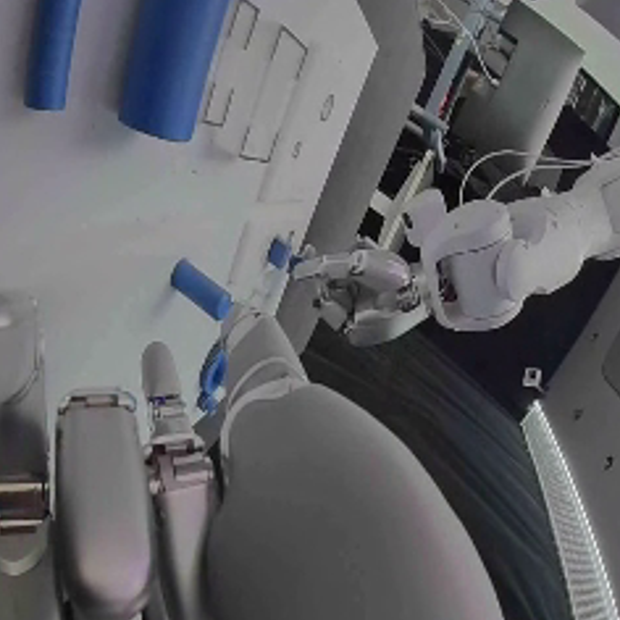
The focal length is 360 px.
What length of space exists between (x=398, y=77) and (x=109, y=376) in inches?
21.01

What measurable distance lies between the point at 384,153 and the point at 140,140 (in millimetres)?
593

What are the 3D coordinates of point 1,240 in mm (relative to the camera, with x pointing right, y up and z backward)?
(-112, 28, -100)

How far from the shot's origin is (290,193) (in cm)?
33.0

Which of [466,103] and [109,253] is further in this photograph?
[466,103]

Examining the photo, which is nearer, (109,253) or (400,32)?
(109,253)

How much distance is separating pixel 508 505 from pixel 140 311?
247.4 centimetres

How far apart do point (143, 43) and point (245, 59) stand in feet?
0.235

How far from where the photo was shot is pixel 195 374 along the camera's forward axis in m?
0.324

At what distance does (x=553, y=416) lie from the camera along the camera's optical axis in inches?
97.94

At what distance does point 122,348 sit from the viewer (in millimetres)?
181

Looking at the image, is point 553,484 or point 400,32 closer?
point 400,32

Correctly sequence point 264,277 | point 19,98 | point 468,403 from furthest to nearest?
point 468,403 → point 264,277 → point 19,98

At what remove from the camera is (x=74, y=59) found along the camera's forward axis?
104 mm

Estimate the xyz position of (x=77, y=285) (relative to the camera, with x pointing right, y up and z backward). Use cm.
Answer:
(-10.3, 1.4, -13.8)

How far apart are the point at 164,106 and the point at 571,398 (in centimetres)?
307.7

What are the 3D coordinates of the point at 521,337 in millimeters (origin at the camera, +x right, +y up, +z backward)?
(1847, -110, -2839)

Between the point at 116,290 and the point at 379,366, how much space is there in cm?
242.0

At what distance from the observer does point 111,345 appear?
6.73 inches

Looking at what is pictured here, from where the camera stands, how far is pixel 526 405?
292.0cm

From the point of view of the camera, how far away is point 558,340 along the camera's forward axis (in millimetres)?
2650

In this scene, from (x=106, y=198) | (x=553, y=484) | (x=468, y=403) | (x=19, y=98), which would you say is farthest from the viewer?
(x=468, y=403)

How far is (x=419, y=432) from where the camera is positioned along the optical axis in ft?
7.060
